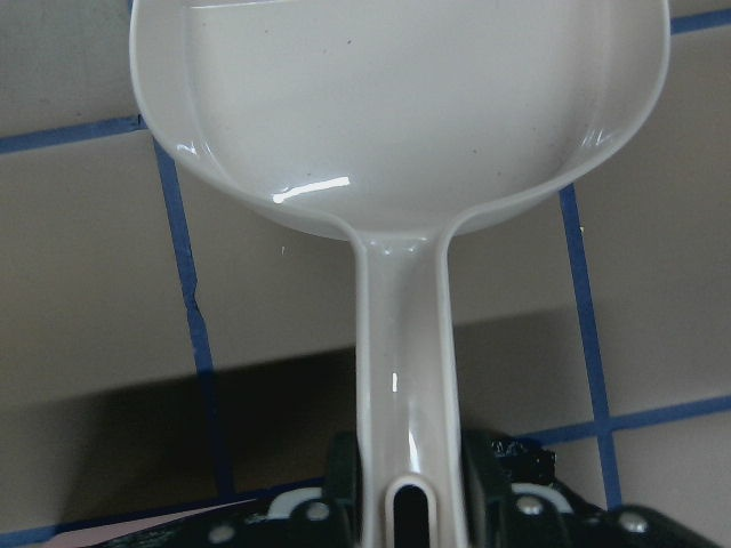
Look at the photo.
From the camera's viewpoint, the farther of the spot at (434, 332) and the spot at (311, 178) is the spot at (311, 178).
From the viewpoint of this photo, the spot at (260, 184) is 0.232 m away.
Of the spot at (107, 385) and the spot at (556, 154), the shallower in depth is the spot at (556, 154).
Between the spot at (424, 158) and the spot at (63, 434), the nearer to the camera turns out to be the spot at (424, 158).
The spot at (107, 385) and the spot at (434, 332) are 0.223 m apart.
